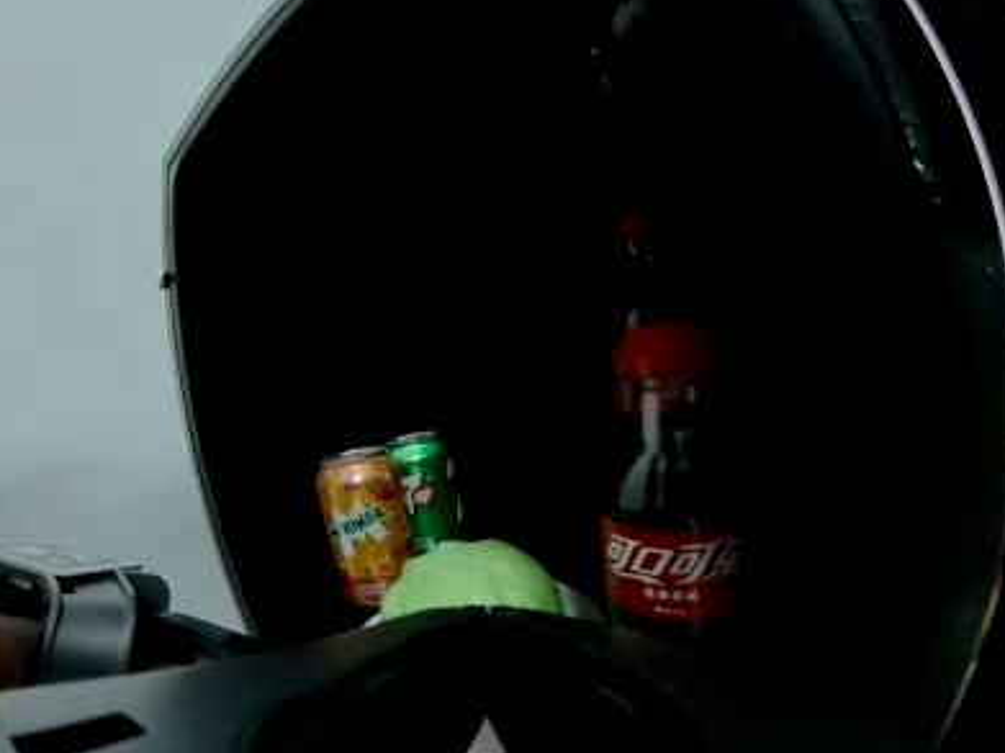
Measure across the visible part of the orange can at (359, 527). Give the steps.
True size ≈ 5.5 cm
Edges: (331, 536), (405, 515)
Size in the image = sqrt((405 - 331)^2 + (536 - 515)^2) = 77 px
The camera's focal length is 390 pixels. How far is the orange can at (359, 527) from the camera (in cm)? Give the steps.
Depth = focal length * true size / size in the image = 390 * 5.5 / 77 = 27.9 cm
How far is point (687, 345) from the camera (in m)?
0.115
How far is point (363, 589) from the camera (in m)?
0.260
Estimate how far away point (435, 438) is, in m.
0.324
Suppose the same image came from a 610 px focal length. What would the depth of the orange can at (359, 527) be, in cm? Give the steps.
Depth = focal length * true size / size in the image = 610 * 5.5 / 77 = 43.6 cm
